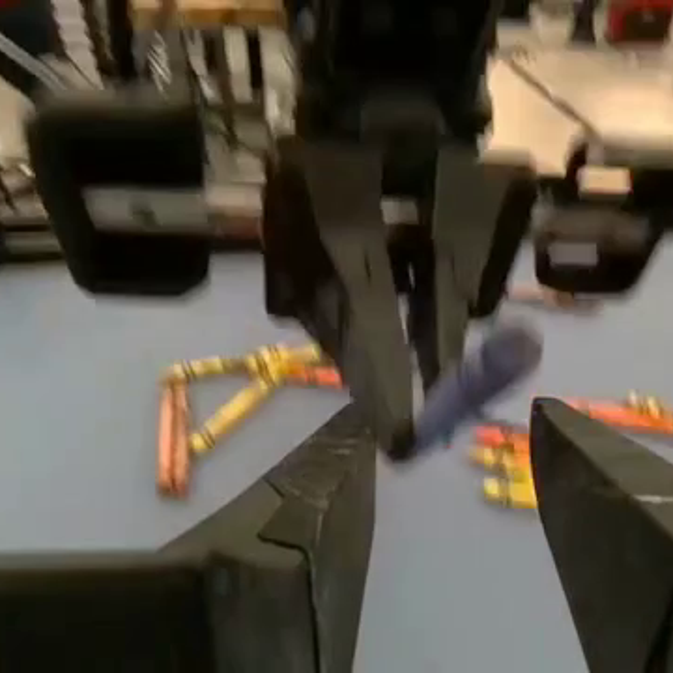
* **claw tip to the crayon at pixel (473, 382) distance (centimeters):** 1.3
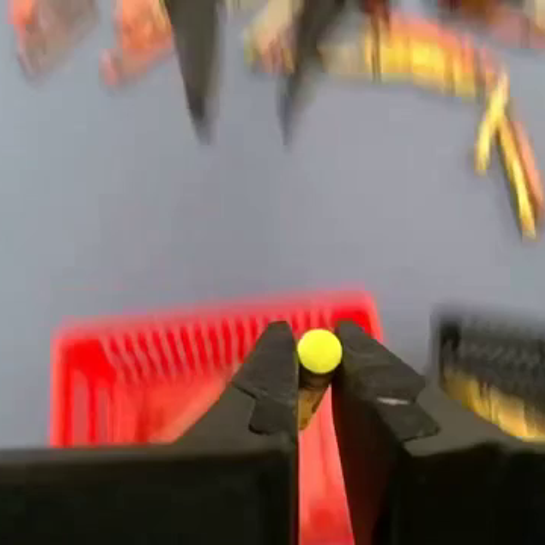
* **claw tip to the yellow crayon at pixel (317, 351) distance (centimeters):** 2.0
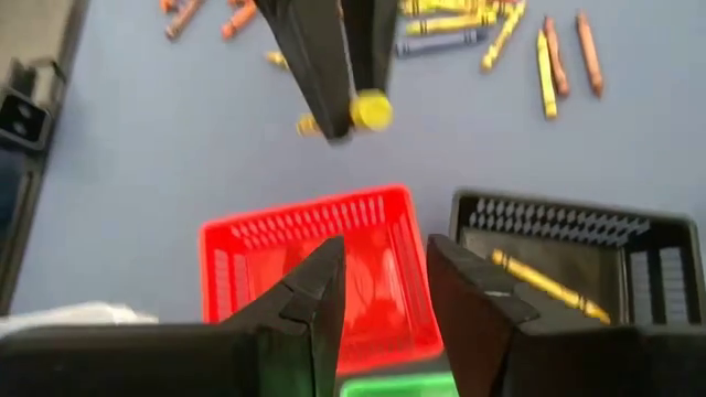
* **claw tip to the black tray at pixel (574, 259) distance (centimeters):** 23.7
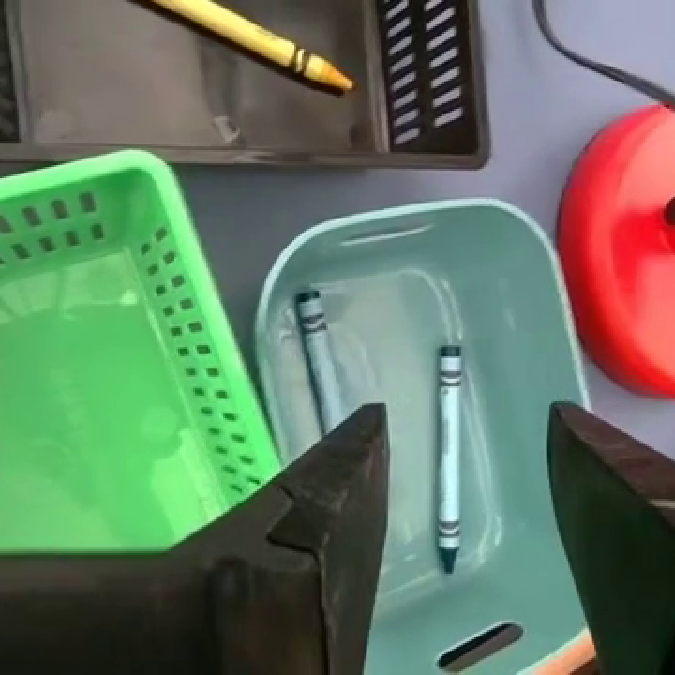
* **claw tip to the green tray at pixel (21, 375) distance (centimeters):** 15.5
